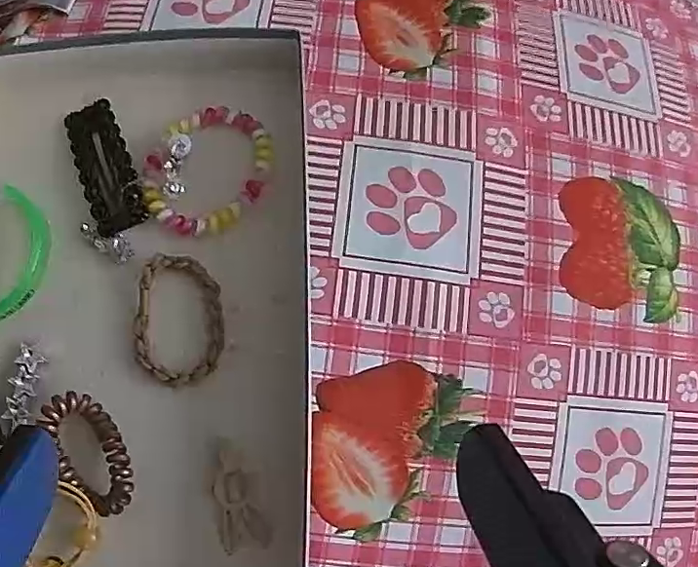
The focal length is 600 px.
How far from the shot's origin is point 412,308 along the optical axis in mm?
298

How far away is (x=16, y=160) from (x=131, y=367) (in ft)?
0.447

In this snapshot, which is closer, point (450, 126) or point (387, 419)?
point (387, 419)

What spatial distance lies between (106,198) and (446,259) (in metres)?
0.176

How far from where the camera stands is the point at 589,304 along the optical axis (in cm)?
30.9

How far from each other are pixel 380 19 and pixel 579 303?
200 mm

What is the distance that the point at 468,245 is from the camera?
12.17 inches

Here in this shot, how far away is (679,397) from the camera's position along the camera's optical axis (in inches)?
11.94

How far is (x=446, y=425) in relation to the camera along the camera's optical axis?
28.8cm

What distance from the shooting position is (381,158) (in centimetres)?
31.5

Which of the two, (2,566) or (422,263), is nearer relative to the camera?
(2,566)

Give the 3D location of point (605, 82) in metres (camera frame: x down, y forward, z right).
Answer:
(-0.126, 0.345, 0.168)

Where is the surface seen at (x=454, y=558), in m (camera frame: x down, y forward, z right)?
(0.136, 0.274, 0.056)

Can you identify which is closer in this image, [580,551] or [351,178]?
[580,551]

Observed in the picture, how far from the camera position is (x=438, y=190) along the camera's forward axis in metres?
0.313

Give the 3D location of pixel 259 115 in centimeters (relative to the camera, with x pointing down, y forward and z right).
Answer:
(-8.9, 30.6, -4.6)

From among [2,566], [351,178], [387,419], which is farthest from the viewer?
[351,178]

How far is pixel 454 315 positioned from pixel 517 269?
4.4 centimetres

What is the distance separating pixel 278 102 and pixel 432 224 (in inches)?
4.08

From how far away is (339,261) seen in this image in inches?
11.80

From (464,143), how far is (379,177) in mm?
53

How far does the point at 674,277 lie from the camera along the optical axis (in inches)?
12.56

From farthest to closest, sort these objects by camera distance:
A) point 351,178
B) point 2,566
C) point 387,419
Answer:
1. point 351,178
2. point 387,419
3. point 2,566
